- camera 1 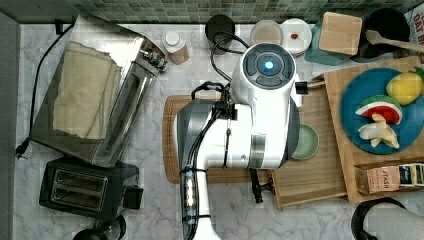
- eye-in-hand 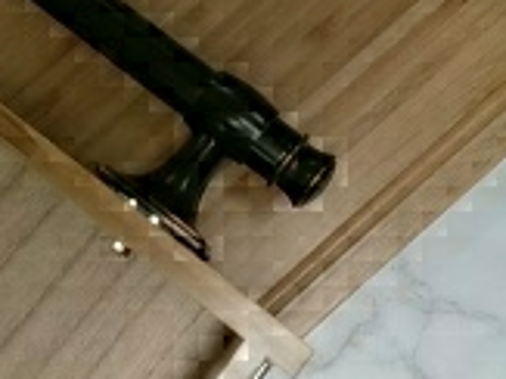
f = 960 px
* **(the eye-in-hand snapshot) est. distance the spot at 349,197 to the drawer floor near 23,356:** 15.6cm
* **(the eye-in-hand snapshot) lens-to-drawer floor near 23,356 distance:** 40.2cm
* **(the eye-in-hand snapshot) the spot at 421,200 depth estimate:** 43.0cm
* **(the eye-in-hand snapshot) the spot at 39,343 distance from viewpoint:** 40.3cm
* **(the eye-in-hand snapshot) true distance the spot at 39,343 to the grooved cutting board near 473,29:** 23.5cm
